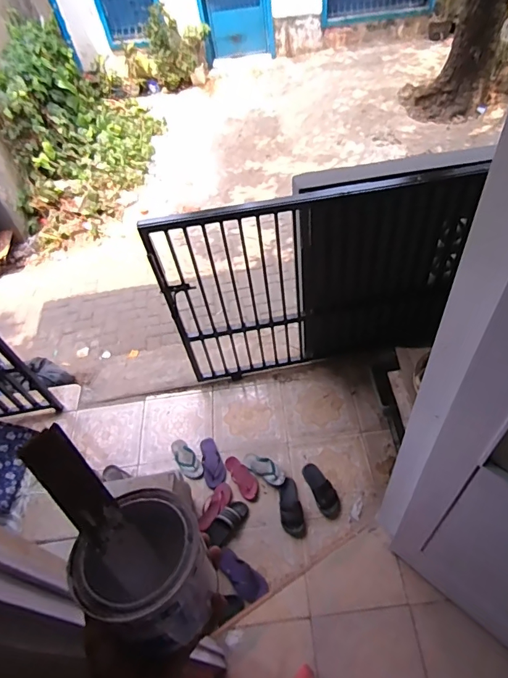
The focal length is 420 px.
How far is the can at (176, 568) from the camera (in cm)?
38.2
